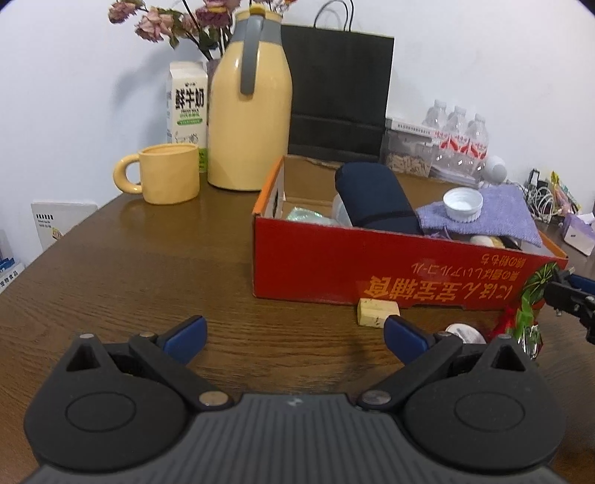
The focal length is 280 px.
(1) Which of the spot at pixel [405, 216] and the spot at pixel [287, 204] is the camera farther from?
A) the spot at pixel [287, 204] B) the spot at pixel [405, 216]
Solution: A
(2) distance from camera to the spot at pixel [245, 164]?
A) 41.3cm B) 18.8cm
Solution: A
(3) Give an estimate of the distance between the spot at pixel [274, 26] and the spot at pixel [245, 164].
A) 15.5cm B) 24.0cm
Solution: B
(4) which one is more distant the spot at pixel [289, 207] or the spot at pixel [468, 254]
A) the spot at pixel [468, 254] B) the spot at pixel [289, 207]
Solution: B
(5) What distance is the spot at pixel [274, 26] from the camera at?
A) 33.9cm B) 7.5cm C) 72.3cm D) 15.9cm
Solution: A
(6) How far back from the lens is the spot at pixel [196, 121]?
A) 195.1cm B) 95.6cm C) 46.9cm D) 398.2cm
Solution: C
